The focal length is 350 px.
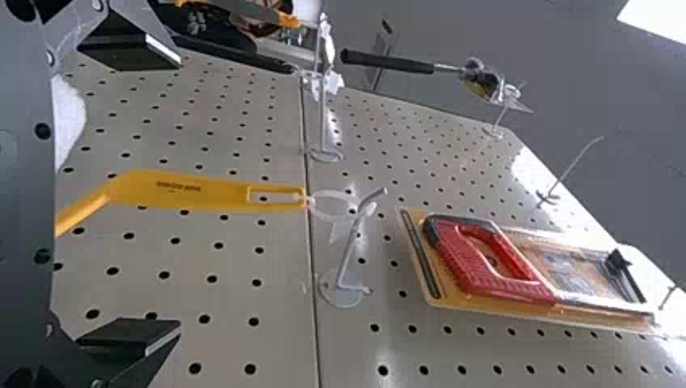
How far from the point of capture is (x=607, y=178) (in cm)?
152.4

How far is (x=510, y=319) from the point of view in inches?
11.28

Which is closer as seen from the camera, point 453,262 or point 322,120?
point 453,262

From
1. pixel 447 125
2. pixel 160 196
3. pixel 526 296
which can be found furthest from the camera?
pixel 447 125

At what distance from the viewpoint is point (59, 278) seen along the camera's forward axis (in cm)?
20.1

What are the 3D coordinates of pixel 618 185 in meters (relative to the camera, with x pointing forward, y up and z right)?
(1.482, 0.031, 1.151)

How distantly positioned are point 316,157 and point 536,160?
40.2 cm

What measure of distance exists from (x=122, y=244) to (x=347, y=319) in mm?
158

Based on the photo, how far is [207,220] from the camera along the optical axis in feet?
0.882

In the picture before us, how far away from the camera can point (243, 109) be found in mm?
413

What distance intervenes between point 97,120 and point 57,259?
0.526 feet

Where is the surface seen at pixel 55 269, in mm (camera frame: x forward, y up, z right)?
(209, -46, -175)

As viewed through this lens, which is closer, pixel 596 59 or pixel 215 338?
pixel 215 338

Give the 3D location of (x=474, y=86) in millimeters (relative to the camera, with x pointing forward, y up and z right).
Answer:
(513, 155, 185)

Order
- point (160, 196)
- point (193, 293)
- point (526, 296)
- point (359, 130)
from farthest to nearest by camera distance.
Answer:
1. point (359, 130)
2. point (526, 296)
3. point (193, 293)
4. point (160, 196)

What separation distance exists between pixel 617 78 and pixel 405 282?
1.770m

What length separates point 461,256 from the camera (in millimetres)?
265

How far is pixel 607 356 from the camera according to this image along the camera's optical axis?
0.939 feet

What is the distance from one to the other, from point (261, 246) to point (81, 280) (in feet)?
0.361

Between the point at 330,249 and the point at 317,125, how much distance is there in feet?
0.671

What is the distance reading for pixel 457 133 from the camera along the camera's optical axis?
1.855 ft

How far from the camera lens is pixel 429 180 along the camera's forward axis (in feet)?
1.373
